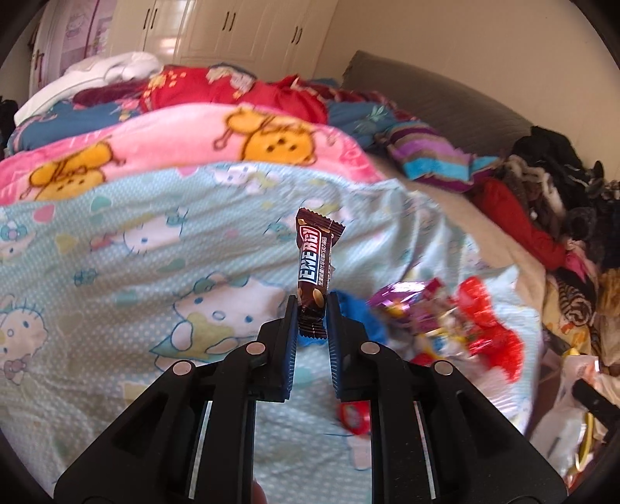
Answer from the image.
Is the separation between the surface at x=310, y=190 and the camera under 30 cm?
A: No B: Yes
A: No
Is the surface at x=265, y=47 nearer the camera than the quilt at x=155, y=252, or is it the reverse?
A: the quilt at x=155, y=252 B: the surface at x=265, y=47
A: the quilt at x=155, y=252
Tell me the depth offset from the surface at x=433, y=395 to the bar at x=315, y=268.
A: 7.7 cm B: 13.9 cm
A: 7.7 cm
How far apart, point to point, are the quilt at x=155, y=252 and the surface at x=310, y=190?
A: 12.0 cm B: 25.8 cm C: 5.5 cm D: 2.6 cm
B: 25.8 cm
